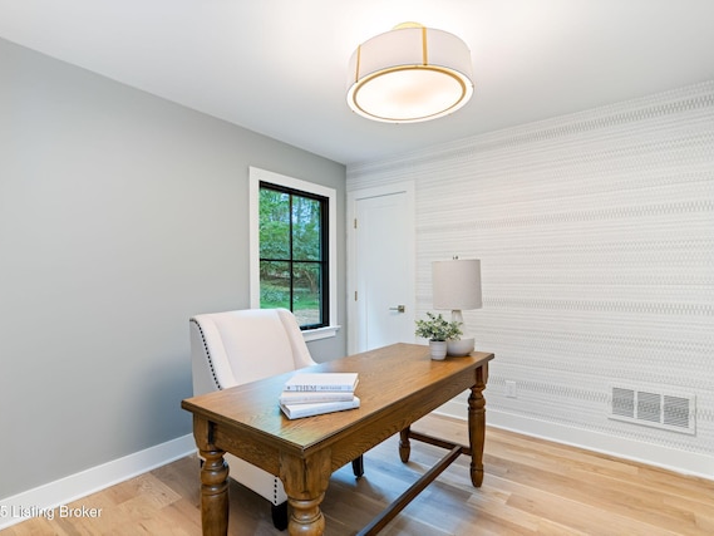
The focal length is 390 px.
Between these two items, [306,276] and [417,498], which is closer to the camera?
[417,498]

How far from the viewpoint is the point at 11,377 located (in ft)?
6.64

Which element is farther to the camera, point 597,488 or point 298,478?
point 597,488

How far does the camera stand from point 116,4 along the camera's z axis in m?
1.73

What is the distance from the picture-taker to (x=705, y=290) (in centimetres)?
238

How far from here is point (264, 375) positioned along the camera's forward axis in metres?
2.30

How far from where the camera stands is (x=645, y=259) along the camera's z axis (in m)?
2.57

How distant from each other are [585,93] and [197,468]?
351 cm

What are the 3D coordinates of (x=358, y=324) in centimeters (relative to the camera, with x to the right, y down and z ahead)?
(2, 59, 410)

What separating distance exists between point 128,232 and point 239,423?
1.74 meters

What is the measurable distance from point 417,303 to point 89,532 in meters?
2.74

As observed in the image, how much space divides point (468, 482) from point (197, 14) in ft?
9.35

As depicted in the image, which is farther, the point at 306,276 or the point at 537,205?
the point at 306,276

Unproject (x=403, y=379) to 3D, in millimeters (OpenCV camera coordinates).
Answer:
(209, 501, 1747)

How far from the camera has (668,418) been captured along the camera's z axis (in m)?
2.49

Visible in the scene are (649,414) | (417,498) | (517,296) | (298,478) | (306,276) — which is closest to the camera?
(298,478)

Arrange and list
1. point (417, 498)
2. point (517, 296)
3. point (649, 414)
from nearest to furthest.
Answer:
point (417, 498)
point (649, 414)
point (517, 296)

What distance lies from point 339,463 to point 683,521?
6.29ft

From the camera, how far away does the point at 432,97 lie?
5.85 feet

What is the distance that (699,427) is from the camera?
2400 mm

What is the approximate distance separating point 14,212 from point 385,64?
6.62 ft

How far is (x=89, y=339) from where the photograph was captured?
229 centimetres

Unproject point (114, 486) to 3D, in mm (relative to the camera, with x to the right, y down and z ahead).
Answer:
(-1429, 1290, 2326)
